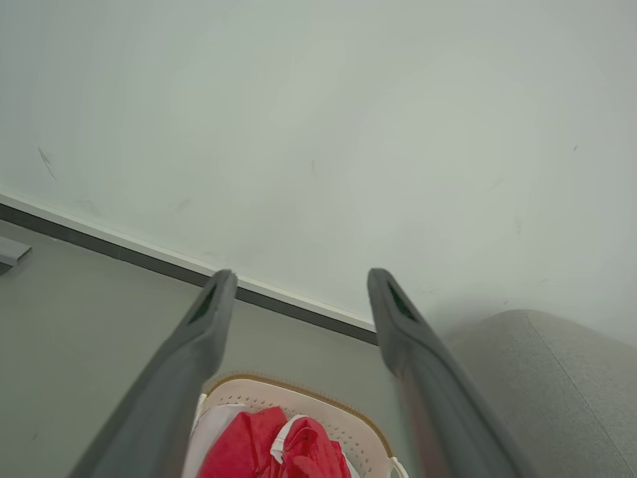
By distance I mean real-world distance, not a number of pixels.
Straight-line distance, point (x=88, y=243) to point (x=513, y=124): 86 cm.
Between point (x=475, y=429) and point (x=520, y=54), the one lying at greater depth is point (x=520, y=54).
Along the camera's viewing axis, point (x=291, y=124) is 57 cm out.
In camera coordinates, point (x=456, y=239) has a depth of 70 cm.
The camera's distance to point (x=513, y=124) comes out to 58 cm.
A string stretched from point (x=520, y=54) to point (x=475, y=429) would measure 63 cm.
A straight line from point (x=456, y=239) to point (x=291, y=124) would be 41 cm long.
